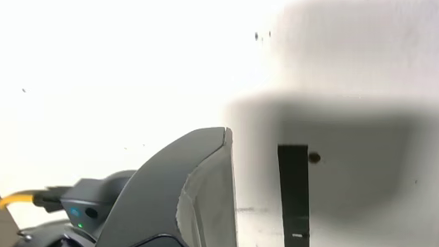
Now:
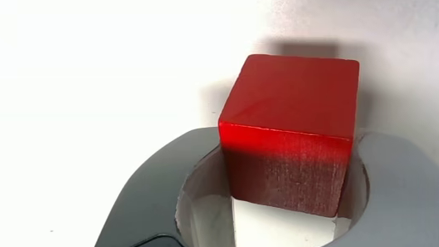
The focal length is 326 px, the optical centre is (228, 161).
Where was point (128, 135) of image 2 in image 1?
out of view
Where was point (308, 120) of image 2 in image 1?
out of view
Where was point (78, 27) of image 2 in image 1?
out of view
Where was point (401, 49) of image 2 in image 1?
out of view
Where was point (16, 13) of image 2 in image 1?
out of view
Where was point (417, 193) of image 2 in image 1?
out of view
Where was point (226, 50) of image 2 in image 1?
out of view
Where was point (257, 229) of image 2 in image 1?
out of view
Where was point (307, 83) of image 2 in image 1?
out of view
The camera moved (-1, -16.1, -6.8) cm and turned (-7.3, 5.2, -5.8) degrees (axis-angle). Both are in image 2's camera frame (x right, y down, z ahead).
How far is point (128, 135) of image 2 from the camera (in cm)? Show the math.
In image 1: out of view, so can't triangulate
Estimated depth ≈ 20.0 cm
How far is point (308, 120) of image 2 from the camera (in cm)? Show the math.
In image 1: out of view, so can't triangulate
Estimated depth ≈ 9.5 cm
